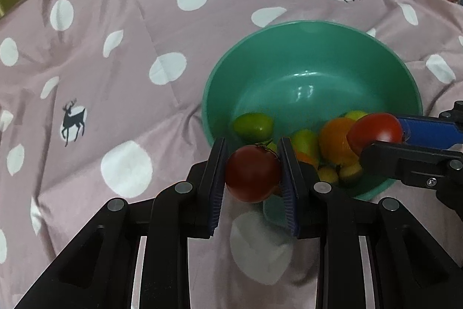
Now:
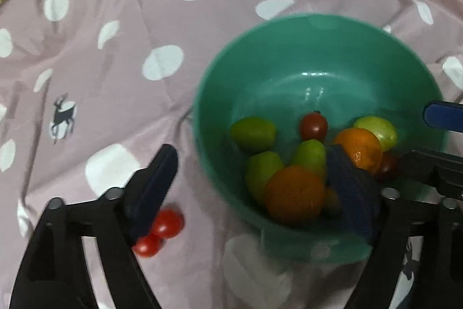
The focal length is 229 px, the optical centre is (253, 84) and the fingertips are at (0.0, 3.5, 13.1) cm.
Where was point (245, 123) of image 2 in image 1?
[246, 117]
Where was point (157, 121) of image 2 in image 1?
[167, 120]
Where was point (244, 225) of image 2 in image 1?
[248, 204]
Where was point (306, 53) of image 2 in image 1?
[300, 55]
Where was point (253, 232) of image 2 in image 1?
[256, 210]
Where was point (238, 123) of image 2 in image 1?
[239, 118]
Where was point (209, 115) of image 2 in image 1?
[215, 112]
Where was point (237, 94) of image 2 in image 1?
[238, 93]
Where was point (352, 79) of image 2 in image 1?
[341, 77]
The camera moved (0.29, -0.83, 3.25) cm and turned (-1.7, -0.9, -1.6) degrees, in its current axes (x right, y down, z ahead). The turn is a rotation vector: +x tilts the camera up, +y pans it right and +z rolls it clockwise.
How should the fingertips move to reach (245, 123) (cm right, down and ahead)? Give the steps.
Match in image 1: (246, 117)
Lens distortion: small
Corrected for the turn = (246, 117) rotated by (1.7, 0.9, 1.6) degrees = (249, 110)
Shift in y = 110 - 123 = -13 px
Pixels from centre = 110 - 84 = 26 px
Depth = (focal length * move down - pixels from centre * move ahead) / shift = (229 * (-0.83) - 26 * 3.25) / (-13) = (-190.07 - 84.5) / (-13) = -274.57 / (-13) = 21.1 cm
Right of the camera = (x - centre x) * depth / focal length = (245 - 253) * 21.1 / 229 = -0.7 cm
Down from the camera = (y - centre y) * depth / focal length = (123 - 84) * 21.1 / 229 = 3.6 cm
Offset = (right, down, depth) - fingertips = (-0.7, 3.6, 21.1) - (0.0, 3.5, 13.1) = (-0.7, 0.1, 8.0) cm
Is that point where the fingertips would close? no
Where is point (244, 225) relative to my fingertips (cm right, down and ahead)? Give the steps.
Match in image 1: (248, 204)
Lens distortion: too large to triangulate
Depth ≈ 14.7 cm
Right of the camera ≈ -0.7 cm
Down from the camera ≈ 10.4 cm
Offset = (right, down, depth) - fingertips = (-0.7, 10.4, 14.7) - (0.0, 3.5, 13.1) = (-0.7, 6.9, 1.6) cm
Is that point where the fingertips would close? no
